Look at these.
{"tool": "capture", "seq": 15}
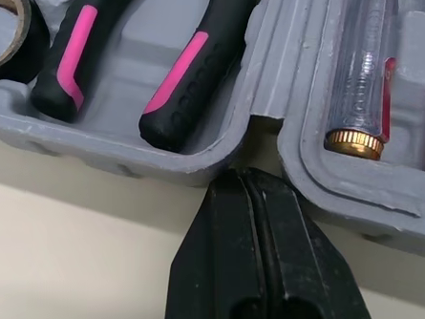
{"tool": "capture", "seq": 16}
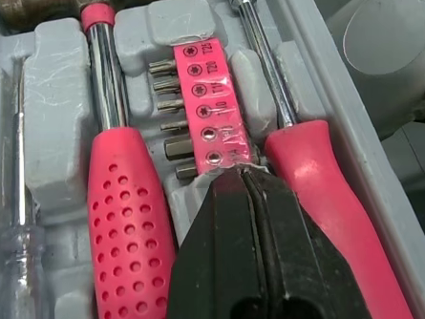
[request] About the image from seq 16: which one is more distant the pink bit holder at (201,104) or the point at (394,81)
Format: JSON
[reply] {"result": "point at (394,81)"}
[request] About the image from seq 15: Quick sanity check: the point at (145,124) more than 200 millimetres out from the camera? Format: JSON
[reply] {"result": false}
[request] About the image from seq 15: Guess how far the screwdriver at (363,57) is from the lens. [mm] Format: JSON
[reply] {"result_mm": 95}
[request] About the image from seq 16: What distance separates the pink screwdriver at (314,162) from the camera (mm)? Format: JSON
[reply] {"result_mm": 93}
